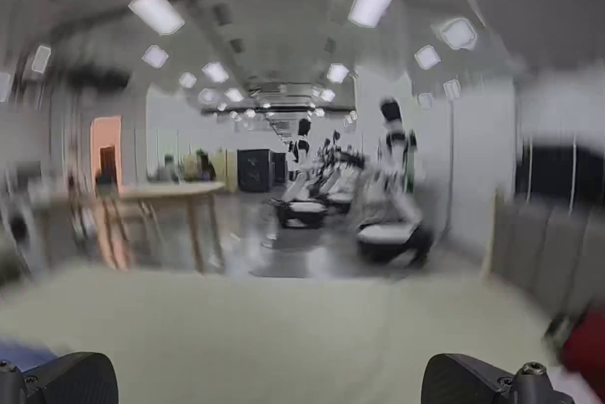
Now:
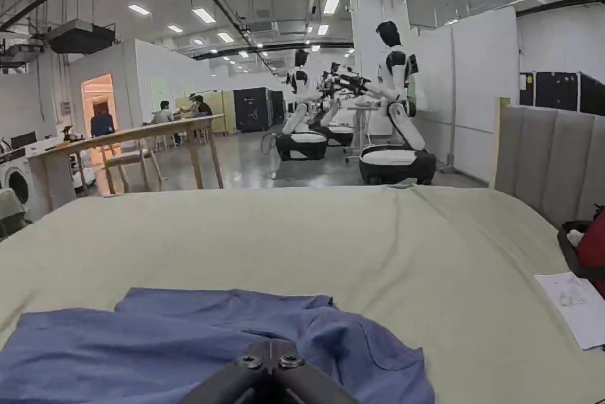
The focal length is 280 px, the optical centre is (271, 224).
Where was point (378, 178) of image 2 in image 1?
[374, 253]
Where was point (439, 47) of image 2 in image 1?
[439, 121]
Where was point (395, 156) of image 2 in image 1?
[391, 234]
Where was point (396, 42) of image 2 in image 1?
[397, 116]
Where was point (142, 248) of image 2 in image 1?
[139, 340]
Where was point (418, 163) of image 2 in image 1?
[414, 239]
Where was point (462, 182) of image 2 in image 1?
[456, 262]
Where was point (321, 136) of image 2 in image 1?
[320, 204]
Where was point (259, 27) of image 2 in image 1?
[267, 88]
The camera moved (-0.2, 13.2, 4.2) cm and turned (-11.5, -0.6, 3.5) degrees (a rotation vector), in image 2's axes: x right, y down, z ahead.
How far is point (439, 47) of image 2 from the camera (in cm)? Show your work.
Match in image 1: (439, 121)
Lens distortion: too large to triangulate
Depth by eye ≈ 261.1 cm
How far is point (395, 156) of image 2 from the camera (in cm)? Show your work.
Match in image 1: (391, 234)
Lens distortion: too large to triangulate
Depth by eye ≈ 228.0 cm
